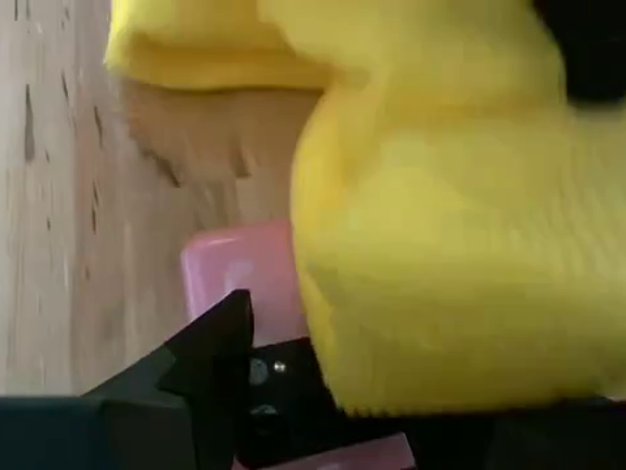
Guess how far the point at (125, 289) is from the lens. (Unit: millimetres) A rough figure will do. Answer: 100 millimetres.
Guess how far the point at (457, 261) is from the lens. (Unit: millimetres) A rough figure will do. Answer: 56 millimetres.
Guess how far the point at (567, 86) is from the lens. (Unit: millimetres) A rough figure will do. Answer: 62 millimetres.
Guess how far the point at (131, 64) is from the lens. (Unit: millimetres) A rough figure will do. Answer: 126 millimetres.
